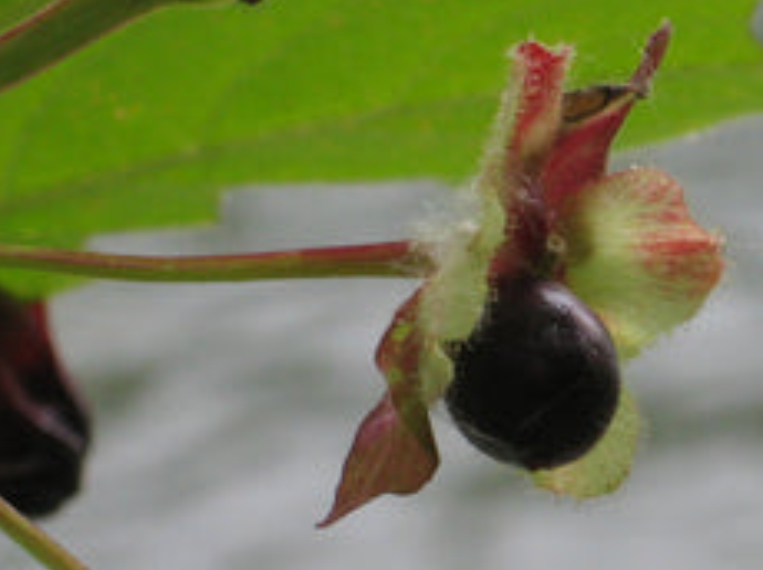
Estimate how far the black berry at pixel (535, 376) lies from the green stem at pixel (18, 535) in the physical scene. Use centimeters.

~2.3 cm

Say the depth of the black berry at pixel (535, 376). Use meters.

~0.162 m

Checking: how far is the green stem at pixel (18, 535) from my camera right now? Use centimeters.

~16.4 cm

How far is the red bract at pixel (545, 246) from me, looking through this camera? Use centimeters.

~16.9 cm

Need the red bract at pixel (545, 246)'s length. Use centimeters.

~2.6 cm

